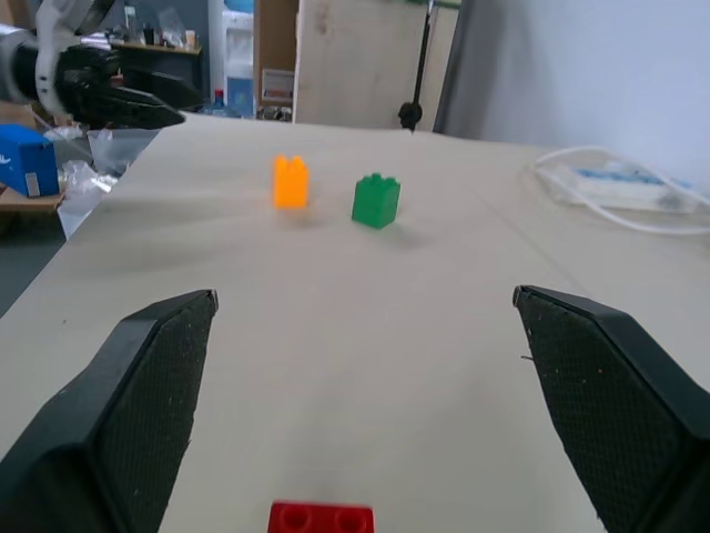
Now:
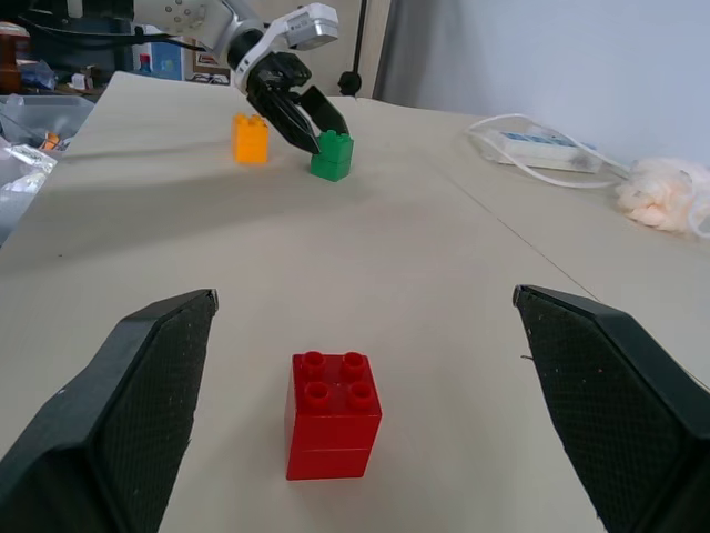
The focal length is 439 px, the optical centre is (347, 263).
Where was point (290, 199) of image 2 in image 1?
[324, 249]
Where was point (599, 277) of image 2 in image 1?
[696, 356]
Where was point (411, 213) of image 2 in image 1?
[460, 267]
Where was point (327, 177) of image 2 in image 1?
[370, 223]
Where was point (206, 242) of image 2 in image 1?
[223, 302]
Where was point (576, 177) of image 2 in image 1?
[663, 220]
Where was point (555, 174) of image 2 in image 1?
[636, 217]
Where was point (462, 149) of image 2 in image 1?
[526, 187]
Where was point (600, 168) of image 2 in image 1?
[696, 209]
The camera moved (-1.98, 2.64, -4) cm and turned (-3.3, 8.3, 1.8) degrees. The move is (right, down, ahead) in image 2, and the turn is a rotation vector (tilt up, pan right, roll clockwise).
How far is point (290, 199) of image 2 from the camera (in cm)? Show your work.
Match in image 1: (324, 249)
Lens distortion: small
Without the rotation = (324, 249) rotated by (3.3, -8.3, -1.8) degrees = (258, 225)
Disparity in x = 258 − 290 = -32 px
Pixels from centre = 258 − 347 = -89 px
Depth = (focal length × move right − pixels from centre × move ahead) / disparity = (439 × (-1.98) − (-89) × (-4)) / (-32) = (-869.22 − 356) / (-32) = -1225.22 / (-32) = 38.3 cm
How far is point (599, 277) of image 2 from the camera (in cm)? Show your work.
Match in image 1: (696, 356)
Lens distortion: too large to triangulate
Depth by eye ≈ 35.5 cm
